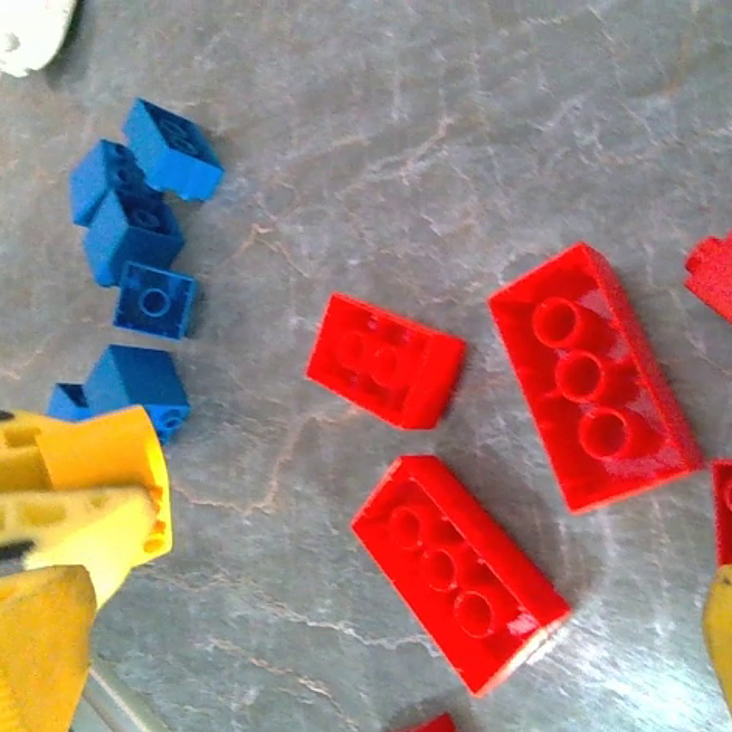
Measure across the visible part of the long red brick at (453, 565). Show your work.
Actual span ≈ 3.6 cm
Opposite edges: (410, 605), (499, 525)
Span in the image = √((499 − 410)² + (605 − 525)²) = 120 px
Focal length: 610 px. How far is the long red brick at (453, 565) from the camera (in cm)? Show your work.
Distance = focal length × actual span / span in the image = 610 × 3.6 / 120 = 18.3 cm
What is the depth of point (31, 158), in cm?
45.7
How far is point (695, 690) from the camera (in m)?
0.152
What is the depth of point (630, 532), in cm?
16.5
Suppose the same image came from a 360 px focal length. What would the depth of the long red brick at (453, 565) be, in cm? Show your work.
Distance = focal length × actual span / span in the image = 360 × 3.6 / 120 = 10.8 cm
